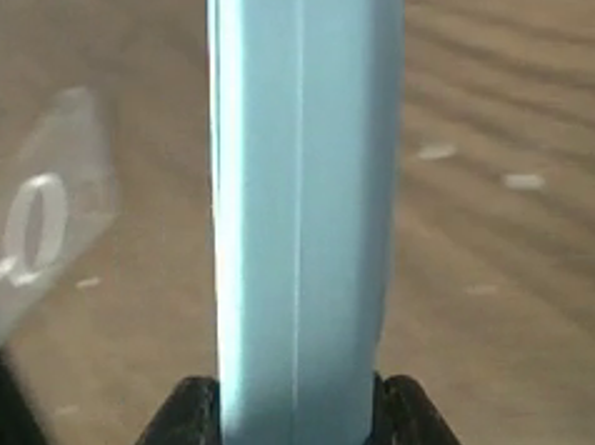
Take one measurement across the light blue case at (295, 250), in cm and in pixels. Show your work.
Real size: about 1.3 cm
Opposite edges: (217, 252), (389, 249)
Size in the image = sqrt((389 - 217)^2 + (252 - 249)^2) = 172 px
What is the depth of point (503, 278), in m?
0.247
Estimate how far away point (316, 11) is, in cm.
6.7
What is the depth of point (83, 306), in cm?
42.9
